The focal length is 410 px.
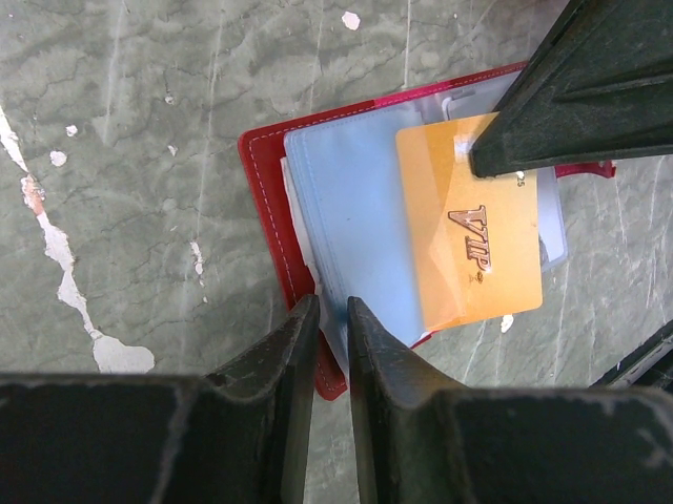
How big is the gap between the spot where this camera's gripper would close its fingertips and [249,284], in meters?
0.033

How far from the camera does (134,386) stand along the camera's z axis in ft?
0.111

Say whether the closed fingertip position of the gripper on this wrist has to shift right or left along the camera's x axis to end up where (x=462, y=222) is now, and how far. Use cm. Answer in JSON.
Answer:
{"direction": "right", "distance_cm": 5.0}

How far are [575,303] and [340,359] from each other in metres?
0.164

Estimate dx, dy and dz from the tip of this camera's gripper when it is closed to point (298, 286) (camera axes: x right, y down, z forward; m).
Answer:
(-0.015, -0.007, 0.001)

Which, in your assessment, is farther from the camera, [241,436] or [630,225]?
[630,225]

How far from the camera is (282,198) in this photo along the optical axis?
14.6cm

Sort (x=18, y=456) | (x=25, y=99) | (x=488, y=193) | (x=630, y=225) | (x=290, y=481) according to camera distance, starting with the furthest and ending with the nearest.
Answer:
(x=630, y=225) > (x=488, y=193) > (x=25, y=99) > (x=290, y=481) > (x=18, y=456)

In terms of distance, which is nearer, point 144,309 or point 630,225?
point 144,309

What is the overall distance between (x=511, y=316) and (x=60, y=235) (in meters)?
0.200

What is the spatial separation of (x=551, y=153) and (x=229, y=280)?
124 millimetres

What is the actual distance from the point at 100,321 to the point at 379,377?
9.1 centimetres

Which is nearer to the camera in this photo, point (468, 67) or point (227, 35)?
point (227, 35)

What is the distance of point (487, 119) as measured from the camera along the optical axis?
6.25 inches

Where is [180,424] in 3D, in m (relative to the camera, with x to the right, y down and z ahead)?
(-0.012, 0.013, 0.032)

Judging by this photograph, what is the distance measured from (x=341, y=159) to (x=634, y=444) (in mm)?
126

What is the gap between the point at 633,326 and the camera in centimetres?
27.8

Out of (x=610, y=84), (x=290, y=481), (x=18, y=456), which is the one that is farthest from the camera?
(x=610, y=84)

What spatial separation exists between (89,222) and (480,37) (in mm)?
179

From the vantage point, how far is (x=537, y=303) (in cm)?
17.9

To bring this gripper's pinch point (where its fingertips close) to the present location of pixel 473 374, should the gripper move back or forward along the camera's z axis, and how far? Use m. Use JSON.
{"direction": "forward", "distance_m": 0.054}

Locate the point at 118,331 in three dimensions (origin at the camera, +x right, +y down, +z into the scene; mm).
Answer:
(-67, 24, 126)

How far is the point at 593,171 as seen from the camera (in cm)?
20.5

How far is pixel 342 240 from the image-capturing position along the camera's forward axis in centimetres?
14.8

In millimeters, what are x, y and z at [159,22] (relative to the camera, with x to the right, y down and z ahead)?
(-54, -71, 124)

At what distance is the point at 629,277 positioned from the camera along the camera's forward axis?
269 millimetres

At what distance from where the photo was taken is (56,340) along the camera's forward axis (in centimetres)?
11.8
